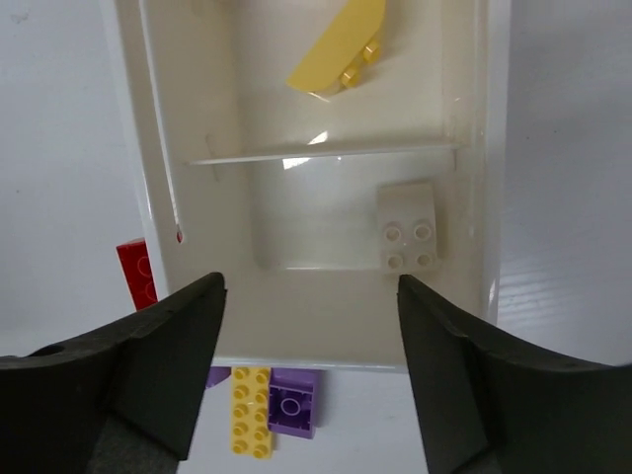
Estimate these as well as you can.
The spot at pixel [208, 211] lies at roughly 204 mm from the camera.
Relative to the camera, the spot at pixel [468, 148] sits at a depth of 159 mm.
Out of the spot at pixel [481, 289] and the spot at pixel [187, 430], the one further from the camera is the spot at pixel [481, 289].
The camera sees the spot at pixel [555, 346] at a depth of 237 mm.
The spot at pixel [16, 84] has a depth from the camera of 262 mm.
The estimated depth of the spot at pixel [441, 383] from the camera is 96 mm.
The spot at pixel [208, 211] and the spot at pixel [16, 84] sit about 184 mm from each other.
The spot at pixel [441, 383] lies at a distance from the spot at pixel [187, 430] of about 75 mm.
